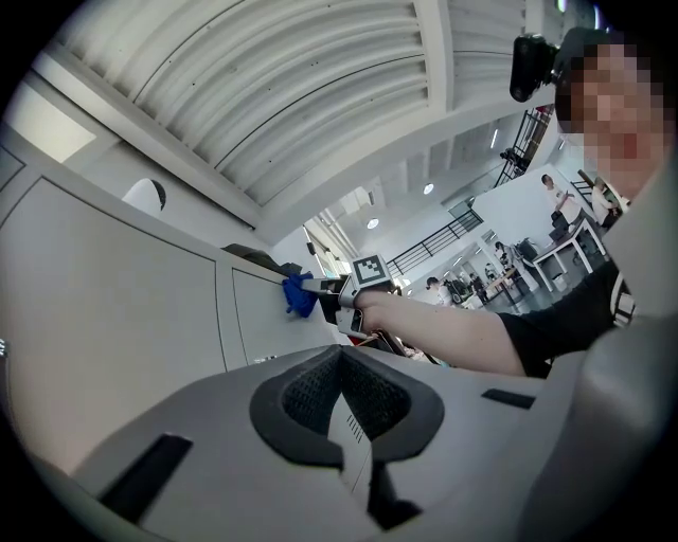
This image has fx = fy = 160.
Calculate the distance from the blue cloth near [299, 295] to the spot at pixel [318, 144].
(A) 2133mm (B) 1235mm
(B)
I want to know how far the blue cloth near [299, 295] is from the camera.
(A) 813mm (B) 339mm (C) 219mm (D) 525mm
(B)
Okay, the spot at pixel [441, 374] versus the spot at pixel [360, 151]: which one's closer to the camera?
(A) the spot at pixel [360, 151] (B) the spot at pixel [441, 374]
(B)
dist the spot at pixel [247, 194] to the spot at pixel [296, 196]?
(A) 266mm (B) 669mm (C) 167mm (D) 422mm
(D)
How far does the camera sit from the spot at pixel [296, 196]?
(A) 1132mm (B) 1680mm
(A)
